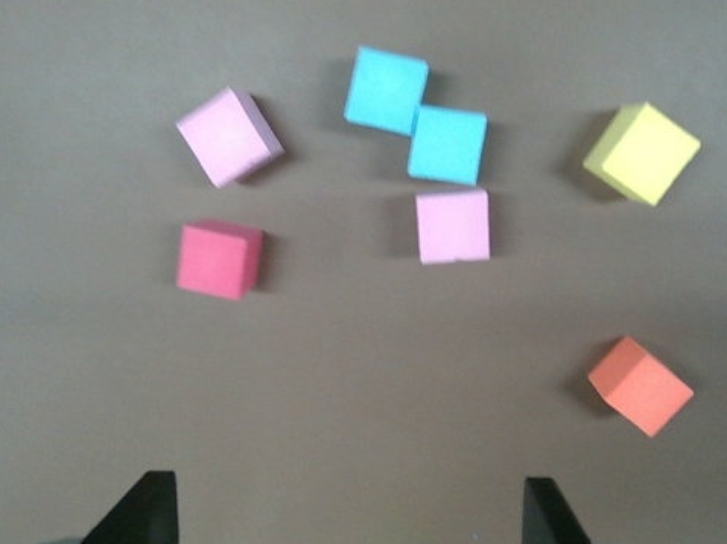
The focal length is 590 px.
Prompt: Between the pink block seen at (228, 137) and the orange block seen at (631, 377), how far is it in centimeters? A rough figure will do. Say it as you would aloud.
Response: Forty-three centimetres

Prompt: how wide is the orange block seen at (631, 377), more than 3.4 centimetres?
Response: Yes

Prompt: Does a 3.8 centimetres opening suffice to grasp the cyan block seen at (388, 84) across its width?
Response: No

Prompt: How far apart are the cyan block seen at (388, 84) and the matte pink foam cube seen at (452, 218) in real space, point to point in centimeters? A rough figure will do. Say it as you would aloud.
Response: Thirteen centimetres

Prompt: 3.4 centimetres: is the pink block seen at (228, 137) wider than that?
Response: Yes

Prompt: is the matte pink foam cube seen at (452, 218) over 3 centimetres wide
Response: Yes

